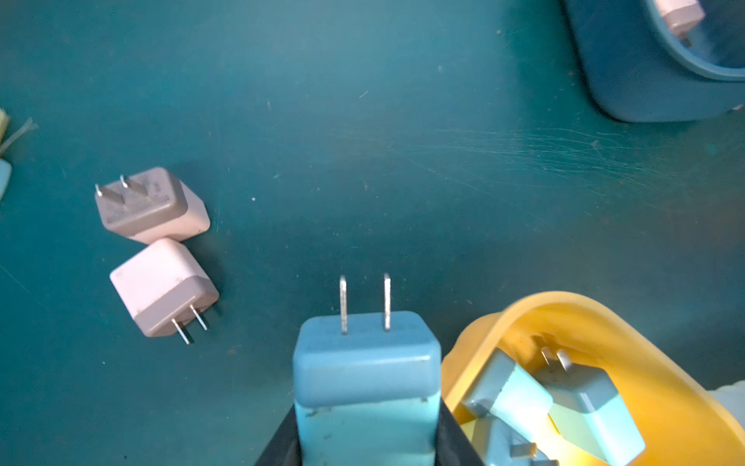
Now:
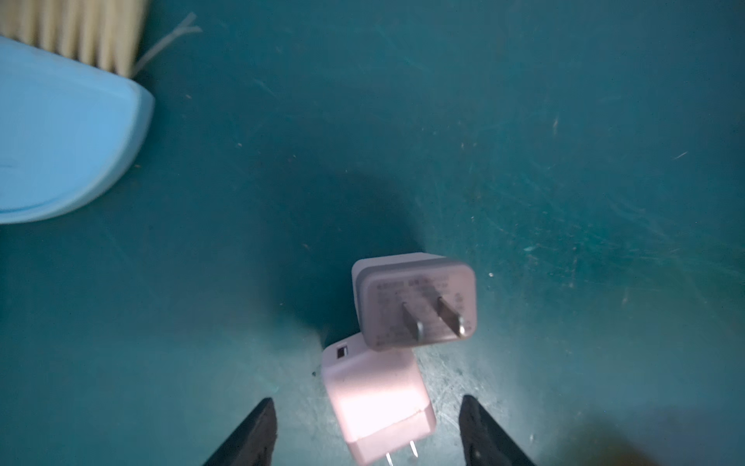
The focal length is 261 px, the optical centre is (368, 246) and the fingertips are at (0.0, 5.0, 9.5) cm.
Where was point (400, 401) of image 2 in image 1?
[162, 274]
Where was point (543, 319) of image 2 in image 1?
[305, 218]
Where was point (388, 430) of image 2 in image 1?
[163, 300]
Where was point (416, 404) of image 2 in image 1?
[179, 275]
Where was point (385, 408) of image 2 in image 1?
[155, 283]
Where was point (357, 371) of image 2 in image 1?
[130, 266]
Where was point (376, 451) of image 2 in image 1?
[159, 319]
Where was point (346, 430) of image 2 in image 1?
[128, 308]
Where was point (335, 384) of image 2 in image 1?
[117, 279]
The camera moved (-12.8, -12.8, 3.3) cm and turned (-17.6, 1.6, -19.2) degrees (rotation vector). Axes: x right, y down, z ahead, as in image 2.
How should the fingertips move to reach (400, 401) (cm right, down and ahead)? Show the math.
In image 1: (162, 274)
Lens distortion: small
With the camera's turn undone = (162, 274) rotated by (17.6, -1.6, 19.2) degrees = (154, 117)
Parallax in y = 117 - 401 = -284 px
Pixels from centre = 117 - 246 = -129 px
Depth = (focal length * move down - pixels from centre * move ahead) / parallax = (261 * (-12.8) - (-129) * 3.3) / (-284) = (-3340.8 - (-425.7)) / (-284) = -2915.1 / (-284) = 10.3 cm
Right of the camera: about 1.2 cm
Down from the camera: about 5.7 cm
Offset = (right, down, depth) - fingertips = (1.2, 5.7, 10.3) - (0.0, 5.0, 9.5) = (1.2, 0.7, 0.8) cm
Would closing now pinch that exact spot? yes
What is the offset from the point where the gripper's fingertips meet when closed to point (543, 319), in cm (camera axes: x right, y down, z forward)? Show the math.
In image 1: (305, 218)
Lens distortion: small
With the camera's turn undone = (305, 218) rotated by (17.6, -1.6, 19.2) degrees = (319, 109)
Parallax in x = 319 - 543 = -224 px
Pixels from centre = 319 - 368 = -49 px
Depth = (focal length * move right - pixels from centre * move ahead) / parallax = (261 * (-12.8) - (-49) * 3.3) / (-224) = (-3340.8 - (-161.7)) / (-224) = -3179.1 / (-224) = 14.2 cm
Right of the camera: about 9.5 cm
Down from the camera: about 3.7 cm
Offset = (right, down, depth) - fingertips = (9.5, 3.7, 14.2) - (0.0, 5.0, 9.5) = (9.5, -1.3, 4.7) cm
Would closing now pinch that exact spot? no
